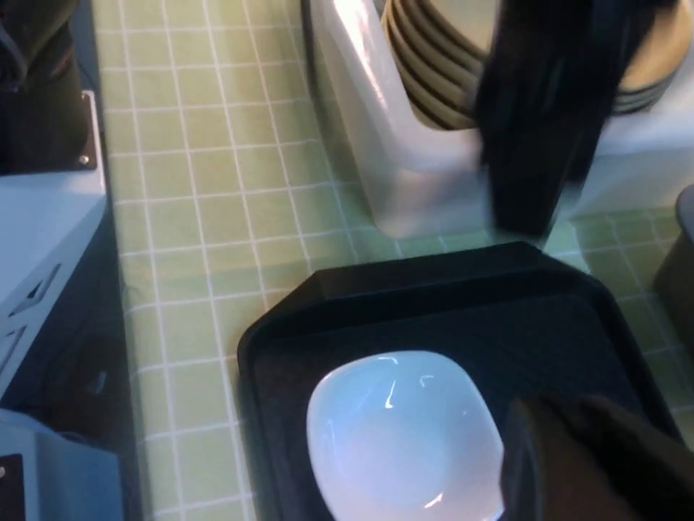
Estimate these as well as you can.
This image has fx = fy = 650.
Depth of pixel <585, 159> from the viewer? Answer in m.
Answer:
0.299 m
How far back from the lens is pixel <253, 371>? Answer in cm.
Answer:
46.2 cm
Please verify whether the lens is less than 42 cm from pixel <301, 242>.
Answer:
no
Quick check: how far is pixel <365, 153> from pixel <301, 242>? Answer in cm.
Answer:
8.9 cm
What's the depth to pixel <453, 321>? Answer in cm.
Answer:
51.5 cm
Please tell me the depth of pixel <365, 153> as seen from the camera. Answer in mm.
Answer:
532 mm
